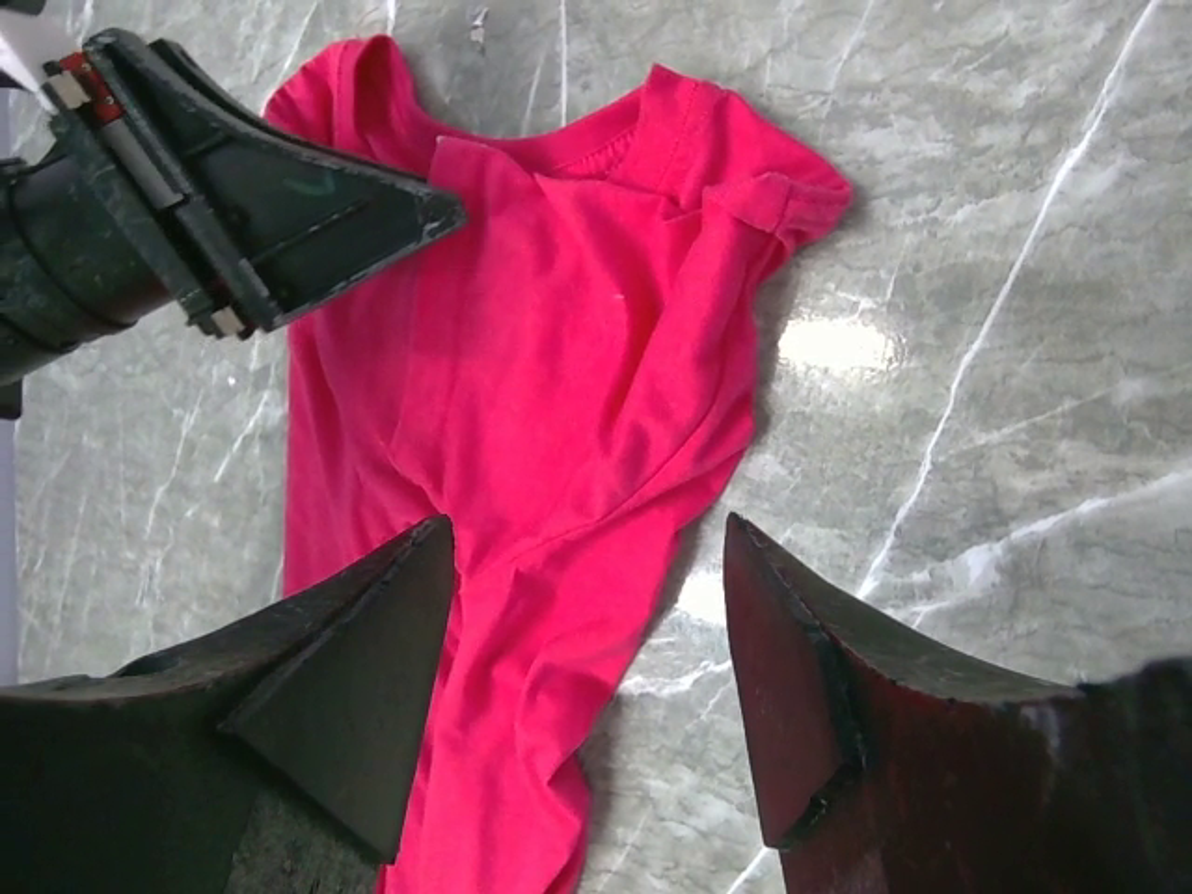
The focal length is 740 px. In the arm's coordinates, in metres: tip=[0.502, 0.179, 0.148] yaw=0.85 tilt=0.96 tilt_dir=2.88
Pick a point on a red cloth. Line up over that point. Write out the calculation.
Red cloth: at (541, 380)
Going straight down, the gripper lands at: (799, 480)
Gap right in the image ≈ -0.098 m
Gap up in the image ≈ 0.036 m
Image right, in the arm's axes = (cos(yaw), sin(yaw)) = (cos(0.85), sin(0.85)) = (0.660, 0.751)
Image up, in the arm's axes = (-sin(yaw), cos(yaw)) = (-0.751, 0.660)
Move = gap right · image right + gap up · image up = -0.098 · (0.660, 0.751) + 0.036 · (-0.751, 0.660) = (-0.092, -0.050) m
Goal = tip + move = (0.502, 0.179) + (-0.092, -0.050) = (0.410, 0.129) m
Length of the move = √((-0.092)² + (-0.050)²) = 0.105 m
Already lined up (within 0.02 m)? 0.105 ≥ 0.02, so no
